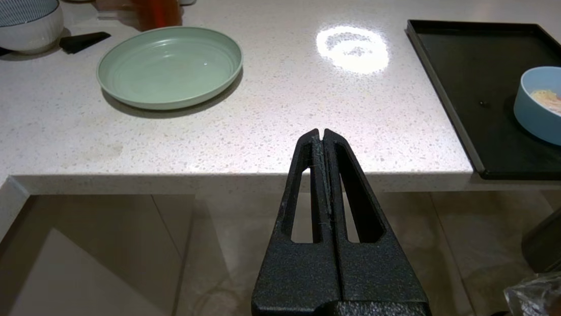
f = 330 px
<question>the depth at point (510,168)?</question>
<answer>About 37.0 centimeters</answer>
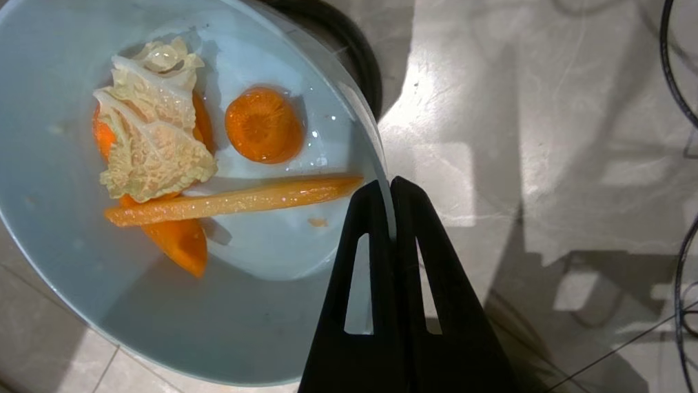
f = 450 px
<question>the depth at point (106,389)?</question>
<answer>About 98.9 centimeters</answer>
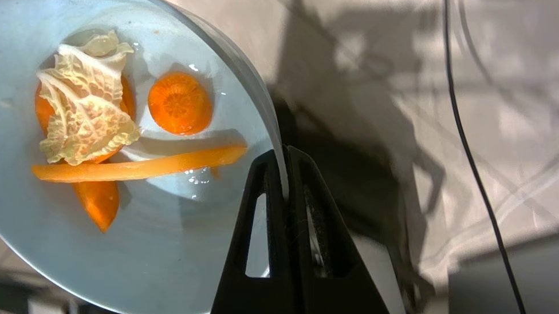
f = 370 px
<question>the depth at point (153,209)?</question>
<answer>About 15.6 centimeters</answer>
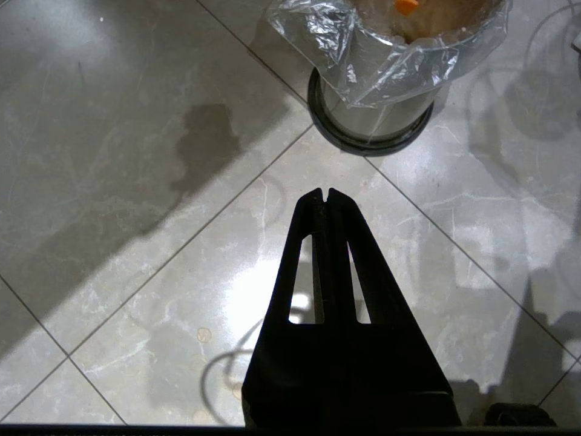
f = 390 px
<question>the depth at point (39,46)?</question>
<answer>About 76.0 centimeters</answer>
